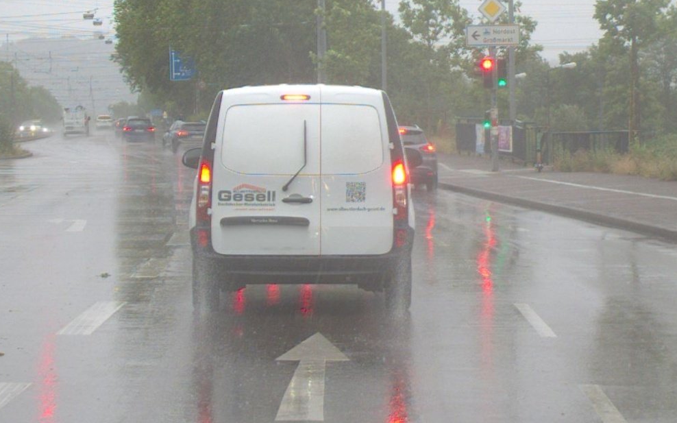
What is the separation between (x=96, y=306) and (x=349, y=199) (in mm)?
2079

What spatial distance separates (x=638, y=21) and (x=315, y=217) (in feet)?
143

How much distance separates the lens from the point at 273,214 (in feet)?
58.0

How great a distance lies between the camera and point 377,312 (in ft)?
58.2

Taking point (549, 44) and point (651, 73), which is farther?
point (549, 44)

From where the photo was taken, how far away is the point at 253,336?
18.0 meters

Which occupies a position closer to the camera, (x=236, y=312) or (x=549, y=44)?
(x=236, y=312)

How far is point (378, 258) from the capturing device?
1766 centimetres

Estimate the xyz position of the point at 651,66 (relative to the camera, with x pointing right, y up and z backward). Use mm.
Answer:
(7989, 3685, -59913)

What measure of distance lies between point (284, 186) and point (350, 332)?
3.92 ft

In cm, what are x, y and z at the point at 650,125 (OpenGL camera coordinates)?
(798, 218, -5999)

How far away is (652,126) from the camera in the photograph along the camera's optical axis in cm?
5997

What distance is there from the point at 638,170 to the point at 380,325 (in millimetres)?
37355

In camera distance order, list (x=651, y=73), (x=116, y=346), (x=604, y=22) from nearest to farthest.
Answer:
1. (x=116, y=346)
2. (x=651, y=73)
3. (x=604, y=22)

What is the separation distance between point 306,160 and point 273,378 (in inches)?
65.2

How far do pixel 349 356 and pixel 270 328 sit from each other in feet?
2.14

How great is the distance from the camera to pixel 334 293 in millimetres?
17671

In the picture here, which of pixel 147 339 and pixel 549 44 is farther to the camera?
pixel 549 44

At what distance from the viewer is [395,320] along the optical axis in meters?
17.4

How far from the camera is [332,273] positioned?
58.0ft

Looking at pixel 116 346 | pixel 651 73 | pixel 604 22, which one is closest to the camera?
pixel 116 346

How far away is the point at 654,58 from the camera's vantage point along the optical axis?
59994mm

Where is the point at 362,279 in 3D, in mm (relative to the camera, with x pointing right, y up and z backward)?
(178, -515, -17913)
